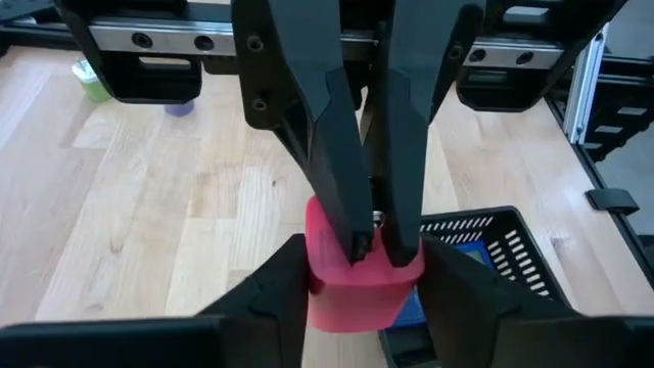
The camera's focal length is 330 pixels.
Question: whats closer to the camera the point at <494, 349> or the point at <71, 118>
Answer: the point at <494, 349>

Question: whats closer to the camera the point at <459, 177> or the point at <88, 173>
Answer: the point at <88, 173>

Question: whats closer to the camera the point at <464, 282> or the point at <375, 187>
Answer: the point at <464, 282>

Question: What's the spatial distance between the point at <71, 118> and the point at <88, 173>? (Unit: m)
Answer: 0.082 m

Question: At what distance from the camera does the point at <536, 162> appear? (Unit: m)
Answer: 0.408 m

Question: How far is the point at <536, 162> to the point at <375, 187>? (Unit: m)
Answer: 0.401 m

